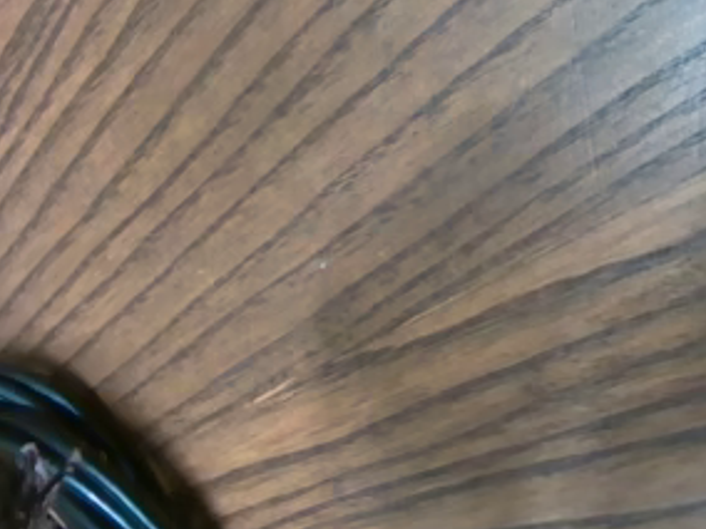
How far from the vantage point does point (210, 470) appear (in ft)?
0.58

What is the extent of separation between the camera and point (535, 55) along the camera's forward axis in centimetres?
11.2

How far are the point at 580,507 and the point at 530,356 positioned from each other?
0.083ft

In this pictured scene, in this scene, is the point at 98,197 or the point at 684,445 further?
the point at 98,197

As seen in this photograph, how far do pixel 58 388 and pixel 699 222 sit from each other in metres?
0.15

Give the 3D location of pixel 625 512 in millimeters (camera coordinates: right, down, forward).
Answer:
(42, 38, 121)

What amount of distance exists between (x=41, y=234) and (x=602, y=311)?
0.13 metres

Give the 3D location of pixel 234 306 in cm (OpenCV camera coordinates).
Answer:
(-2.2, 0.8, 16.1)

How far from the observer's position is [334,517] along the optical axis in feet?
0.52

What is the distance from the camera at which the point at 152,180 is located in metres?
0.17

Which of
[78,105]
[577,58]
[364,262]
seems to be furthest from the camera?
[78,105]

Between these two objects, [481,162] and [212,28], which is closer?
[481,162]

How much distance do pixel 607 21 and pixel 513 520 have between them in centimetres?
8.1

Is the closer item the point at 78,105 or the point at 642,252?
the point at 642,252

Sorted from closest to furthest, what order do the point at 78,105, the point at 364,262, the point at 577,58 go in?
the point at 577,58 < the point at 364,262 < the point at 78,105

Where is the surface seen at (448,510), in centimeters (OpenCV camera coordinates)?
(1.7, 4.2, 14.1)

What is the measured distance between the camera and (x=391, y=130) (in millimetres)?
130

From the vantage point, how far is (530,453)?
129mm

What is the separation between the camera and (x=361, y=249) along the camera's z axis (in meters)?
0.14

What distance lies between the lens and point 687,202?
0.342ft

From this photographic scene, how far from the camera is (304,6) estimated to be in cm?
13.4

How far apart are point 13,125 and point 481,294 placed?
0.394 ft

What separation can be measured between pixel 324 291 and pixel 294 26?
0.153ft
